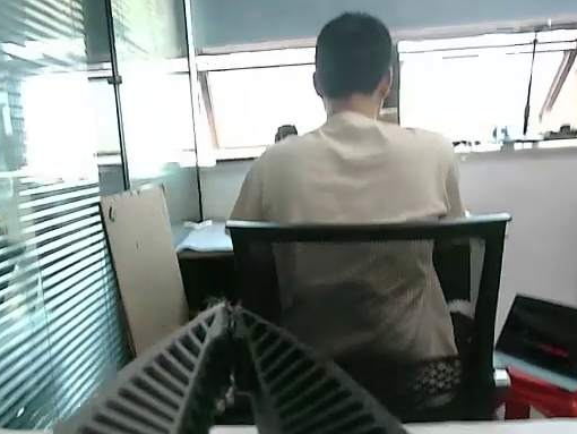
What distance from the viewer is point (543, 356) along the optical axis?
54.91 inches

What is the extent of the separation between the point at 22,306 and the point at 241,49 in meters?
1.533

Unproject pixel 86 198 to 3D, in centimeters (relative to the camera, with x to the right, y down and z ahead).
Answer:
(-44.7, -4.0, 111.2)

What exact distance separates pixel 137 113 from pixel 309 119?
934 mm

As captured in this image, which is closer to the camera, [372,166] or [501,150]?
[372,166]

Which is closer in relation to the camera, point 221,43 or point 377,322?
point 377,322

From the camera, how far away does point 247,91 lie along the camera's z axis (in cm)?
219.1

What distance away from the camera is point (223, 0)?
6.809ft

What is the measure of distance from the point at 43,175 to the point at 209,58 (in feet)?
4.384

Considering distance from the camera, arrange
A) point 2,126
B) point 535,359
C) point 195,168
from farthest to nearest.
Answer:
point 195,168, point 535,359, point 2,126

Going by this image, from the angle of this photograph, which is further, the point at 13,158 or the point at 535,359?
the point at 535,359

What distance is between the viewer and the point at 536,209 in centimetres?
224.5

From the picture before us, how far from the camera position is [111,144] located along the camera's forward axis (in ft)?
4.110

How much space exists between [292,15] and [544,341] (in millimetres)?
1485

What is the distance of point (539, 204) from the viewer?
2.243 meters

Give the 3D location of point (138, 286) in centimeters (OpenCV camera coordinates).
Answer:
(-37.1, 17.1, 124.7)

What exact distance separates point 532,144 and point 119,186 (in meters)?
1.724

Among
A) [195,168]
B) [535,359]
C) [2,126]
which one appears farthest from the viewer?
[195,168]

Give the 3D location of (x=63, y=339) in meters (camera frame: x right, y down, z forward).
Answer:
(-0.441, 0.240, 0.986)

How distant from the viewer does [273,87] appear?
2.182 m

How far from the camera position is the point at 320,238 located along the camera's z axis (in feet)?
2.873

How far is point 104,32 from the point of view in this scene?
4.136 feet

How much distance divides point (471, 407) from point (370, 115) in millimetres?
573
